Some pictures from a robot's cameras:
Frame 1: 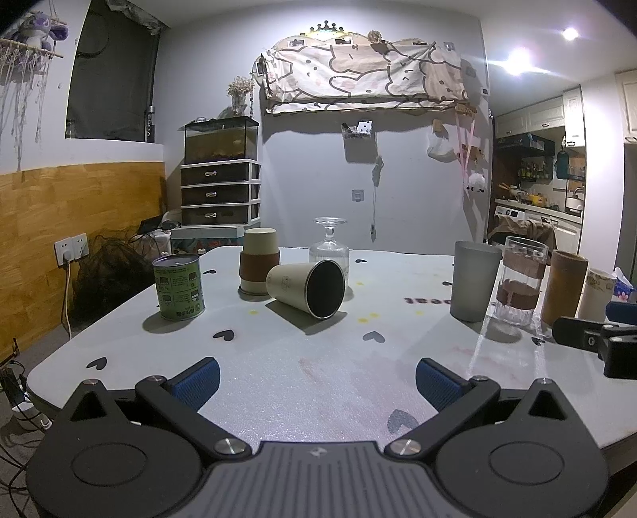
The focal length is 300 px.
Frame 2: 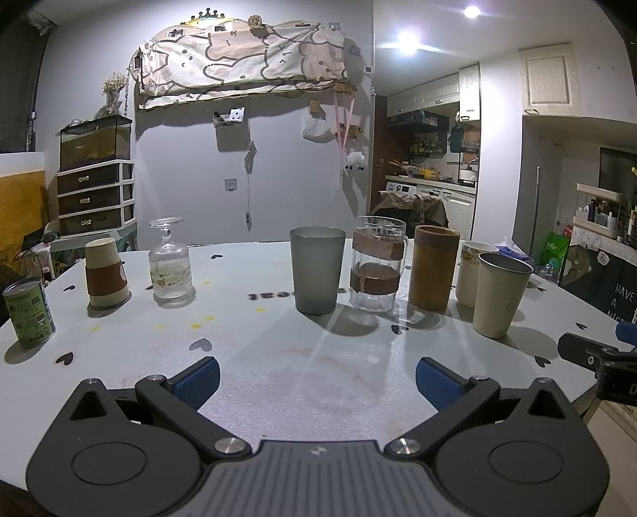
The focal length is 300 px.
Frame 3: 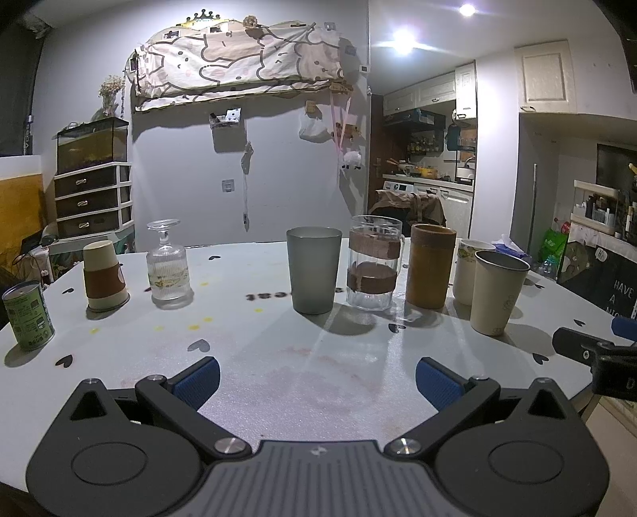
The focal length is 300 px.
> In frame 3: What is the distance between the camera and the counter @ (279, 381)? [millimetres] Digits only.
283
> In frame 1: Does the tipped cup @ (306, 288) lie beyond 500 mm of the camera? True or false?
false
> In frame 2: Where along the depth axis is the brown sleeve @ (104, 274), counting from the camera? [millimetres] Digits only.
383
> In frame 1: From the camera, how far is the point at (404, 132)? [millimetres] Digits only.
1186
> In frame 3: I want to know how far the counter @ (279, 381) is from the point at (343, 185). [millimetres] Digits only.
1234
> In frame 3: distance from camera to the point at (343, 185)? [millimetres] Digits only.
1356
